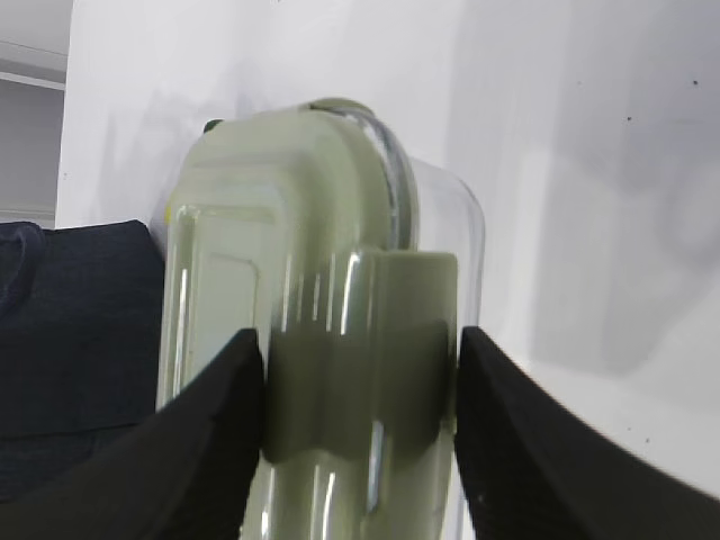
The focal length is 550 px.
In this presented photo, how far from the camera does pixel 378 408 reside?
0.312 ft

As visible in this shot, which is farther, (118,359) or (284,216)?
(118,359)

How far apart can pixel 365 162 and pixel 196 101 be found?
16.22 inches

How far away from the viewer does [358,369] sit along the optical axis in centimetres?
9.5

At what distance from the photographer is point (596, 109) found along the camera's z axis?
0.653 feet

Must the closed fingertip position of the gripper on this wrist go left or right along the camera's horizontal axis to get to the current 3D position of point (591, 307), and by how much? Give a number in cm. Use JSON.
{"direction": "right", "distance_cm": 8.3}

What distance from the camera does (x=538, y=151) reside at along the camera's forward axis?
0.712ft

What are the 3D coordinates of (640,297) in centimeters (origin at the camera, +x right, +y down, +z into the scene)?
(9.3, 1.6, 18.6)

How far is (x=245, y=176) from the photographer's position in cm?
11.7

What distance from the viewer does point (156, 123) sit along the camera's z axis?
0.541 meters

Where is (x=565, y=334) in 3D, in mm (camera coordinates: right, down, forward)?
(75, 32, 206)

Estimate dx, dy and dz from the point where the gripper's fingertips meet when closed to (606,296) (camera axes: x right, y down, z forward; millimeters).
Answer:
(87, -9, 73)

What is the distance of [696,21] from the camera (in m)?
0.174

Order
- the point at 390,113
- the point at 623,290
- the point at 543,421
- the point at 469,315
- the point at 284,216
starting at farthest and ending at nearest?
the point at 390,113 > the point at 469,315 > the point at 623,290 > the point at 284,216 > the point at 543,421

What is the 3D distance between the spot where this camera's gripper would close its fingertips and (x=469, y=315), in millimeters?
121

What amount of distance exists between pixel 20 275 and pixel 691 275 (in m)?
0.418

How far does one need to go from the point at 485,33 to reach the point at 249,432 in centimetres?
20.0

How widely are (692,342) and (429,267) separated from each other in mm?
118

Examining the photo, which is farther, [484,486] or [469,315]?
[469,315]

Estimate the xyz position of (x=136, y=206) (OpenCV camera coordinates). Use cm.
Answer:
(-23.5, -4.5, 57.9)

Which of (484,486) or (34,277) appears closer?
(484,486)

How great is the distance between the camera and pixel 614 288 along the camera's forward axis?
19.2cm

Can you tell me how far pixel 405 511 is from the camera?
0.325 ft

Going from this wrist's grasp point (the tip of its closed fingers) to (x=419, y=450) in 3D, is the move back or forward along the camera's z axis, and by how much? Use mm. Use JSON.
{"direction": "back", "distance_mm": 21}

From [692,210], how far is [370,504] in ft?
0.461

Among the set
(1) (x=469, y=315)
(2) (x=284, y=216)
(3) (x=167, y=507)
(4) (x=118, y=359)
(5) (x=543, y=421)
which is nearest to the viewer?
(3) (x=167, y=507)

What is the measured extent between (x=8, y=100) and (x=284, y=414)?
3.568 feet
